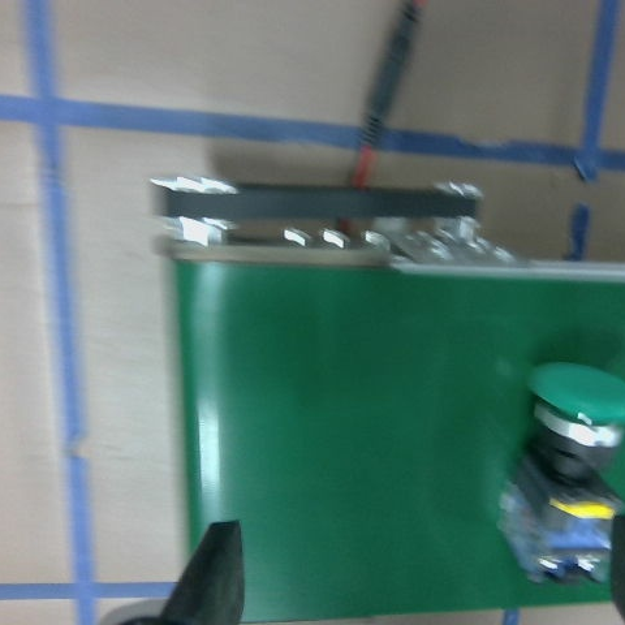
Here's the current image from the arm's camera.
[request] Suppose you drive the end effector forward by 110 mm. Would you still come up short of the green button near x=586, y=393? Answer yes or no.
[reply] no
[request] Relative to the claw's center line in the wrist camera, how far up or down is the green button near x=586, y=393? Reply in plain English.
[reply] Go 20 mm up.
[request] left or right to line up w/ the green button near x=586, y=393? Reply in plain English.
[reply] I'm going with right.
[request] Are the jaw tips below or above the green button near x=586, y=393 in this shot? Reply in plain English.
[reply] In the shot, the jaw tips are below the green button near x=586, y=393.
